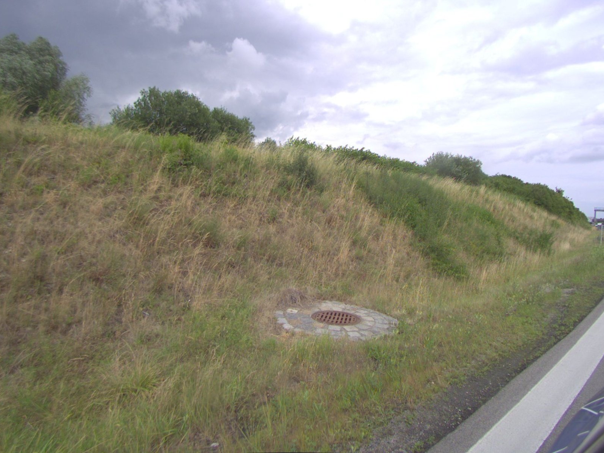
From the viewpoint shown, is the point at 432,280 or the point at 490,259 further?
the point at 490,259

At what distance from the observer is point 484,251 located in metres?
14.9

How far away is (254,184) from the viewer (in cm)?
1035

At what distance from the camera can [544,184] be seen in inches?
2165

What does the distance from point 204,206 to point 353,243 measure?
14.3 ft

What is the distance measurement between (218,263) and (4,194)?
3.64 meters

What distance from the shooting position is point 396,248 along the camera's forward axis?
11.6 meters

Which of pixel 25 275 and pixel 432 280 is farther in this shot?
pixel 432 280

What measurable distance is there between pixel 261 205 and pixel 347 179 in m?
5.63

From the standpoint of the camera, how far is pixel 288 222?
9535mm

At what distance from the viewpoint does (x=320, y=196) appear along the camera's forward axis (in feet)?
38.6

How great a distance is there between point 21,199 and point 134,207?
1.74 m

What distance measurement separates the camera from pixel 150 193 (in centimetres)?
800

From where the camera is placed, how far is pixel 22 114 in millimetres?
8844

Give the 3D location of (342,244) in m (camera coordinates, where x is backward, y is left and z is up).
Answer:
(-9.86, -1.06, -0.44)

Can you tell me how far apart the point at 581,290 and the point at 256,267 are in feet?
24.4

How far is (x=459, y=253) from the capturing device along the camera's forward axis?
13673 mm

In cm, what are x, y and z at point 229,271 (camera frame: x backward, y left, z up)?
(-673, 131, -78)

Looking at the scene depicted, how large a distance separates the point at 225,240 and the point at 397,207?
28.5 ft

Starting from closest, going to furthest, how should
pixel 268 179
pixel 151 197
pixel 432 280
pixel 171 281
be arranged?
pixel 171 281
pixel 151 197
pixel 432 280
pixel 268 179

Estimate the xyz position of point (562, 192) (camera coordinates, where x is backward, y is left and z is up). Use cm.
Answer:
(-7042, -4806, 610)

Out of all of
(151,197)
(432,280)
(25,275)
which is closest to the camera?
(25,275)
